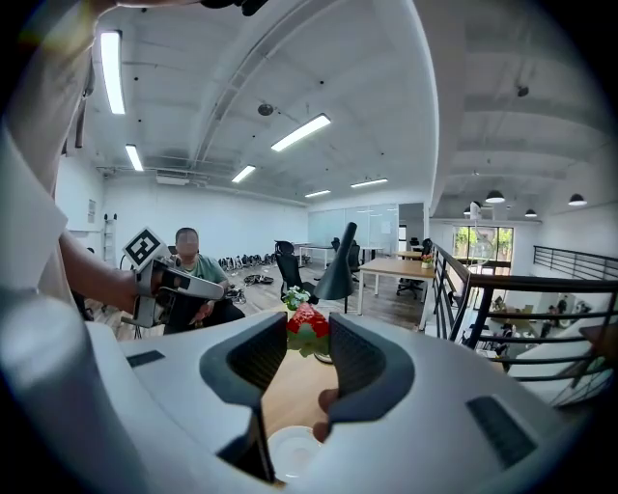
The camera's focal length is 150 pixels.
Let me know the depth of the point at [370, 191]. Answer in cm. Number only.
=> 507.4
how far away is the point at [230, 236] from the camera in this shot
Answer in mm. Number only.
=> 4802
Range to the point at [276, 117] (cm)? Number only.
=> 237.2
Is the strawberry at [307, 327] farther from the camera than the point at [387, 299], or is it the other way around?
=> point at [387, 299]
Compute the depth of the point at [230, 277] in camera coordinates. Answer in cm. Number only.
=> 389.3
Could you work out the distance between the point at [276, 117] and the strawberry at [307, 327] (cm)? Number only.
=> 356.4
